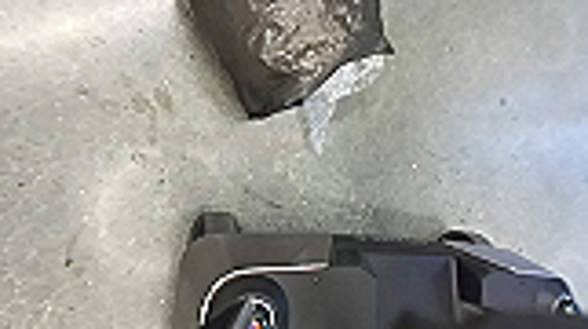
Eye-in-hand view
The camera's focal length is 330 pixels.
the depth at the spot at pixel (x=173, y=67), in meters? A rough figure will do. Roughly 0.63 meters.
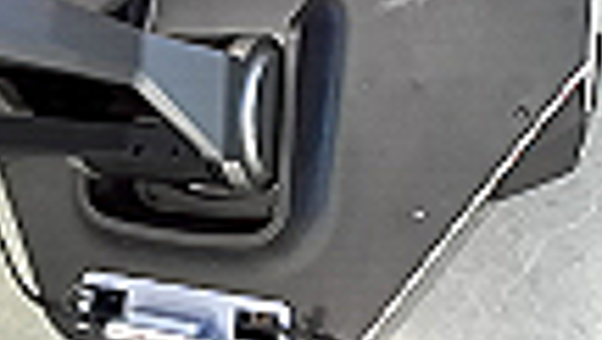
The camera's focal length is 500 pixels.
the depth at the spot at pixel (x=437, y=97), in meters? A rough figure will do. Roughly 0.40 meters.
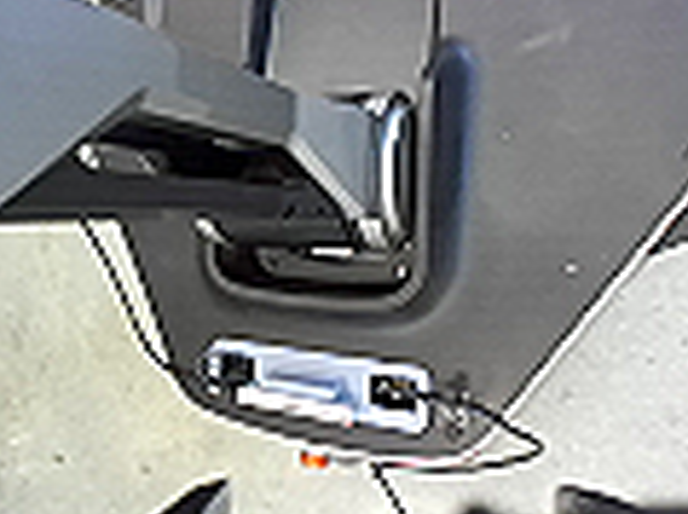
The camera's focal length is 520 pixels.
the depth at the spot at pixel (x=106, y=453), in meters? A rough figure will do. Roughly 1.06 meters.
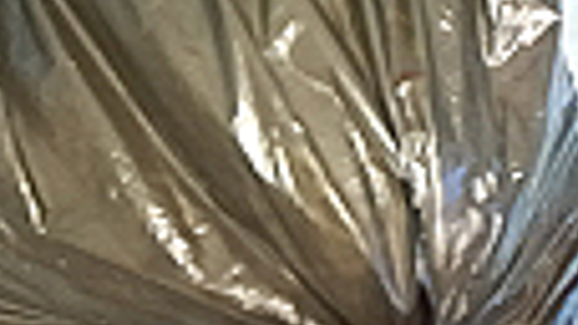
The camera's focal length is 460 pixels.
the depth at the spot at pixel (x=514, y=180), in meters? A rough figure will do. Roughly 0.13 meters.
